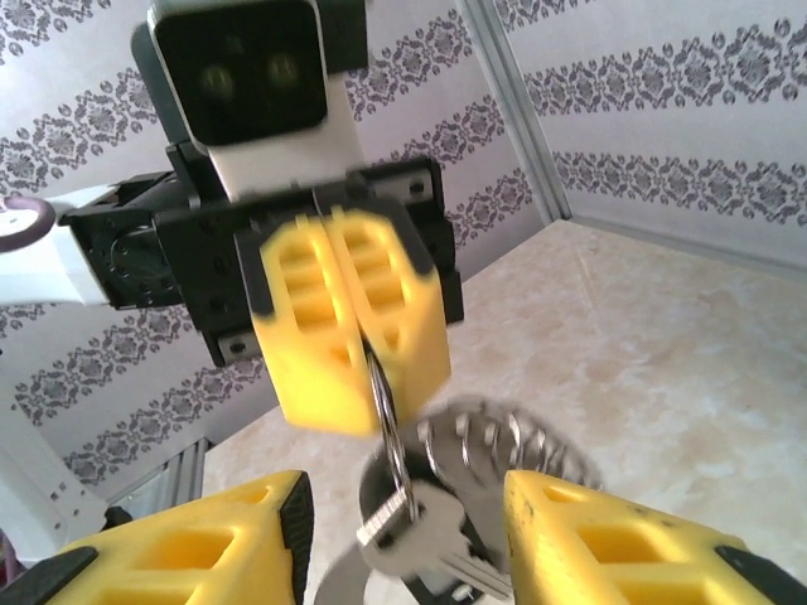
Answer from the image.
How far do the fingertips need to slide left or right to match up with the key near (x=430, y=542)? Right 0.6 cm.
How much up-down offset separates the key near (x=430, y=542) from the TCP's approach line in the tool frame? Down 2.5 cm.
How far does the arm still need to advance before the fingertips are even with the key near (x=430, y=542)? About 1.0 cm.
